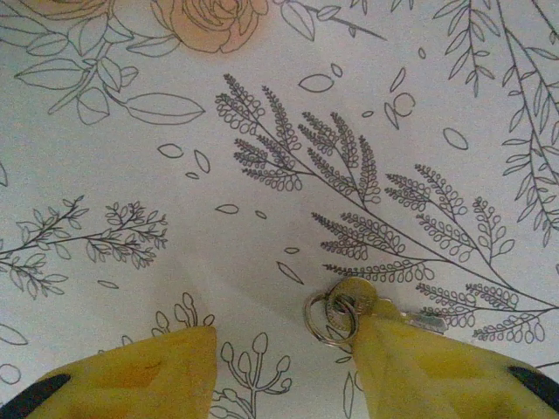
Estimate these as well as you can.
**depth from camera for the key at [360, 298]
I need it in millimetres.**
92 mm

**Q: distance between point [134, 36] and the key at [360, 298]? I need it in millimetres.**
92 mm

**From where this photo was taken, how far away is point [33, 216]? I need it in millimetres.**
91 mm

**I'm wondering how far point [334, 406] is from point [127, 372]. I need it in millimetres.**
56 mm

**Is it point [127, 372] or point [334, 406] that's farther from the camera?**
Point [334, 406]

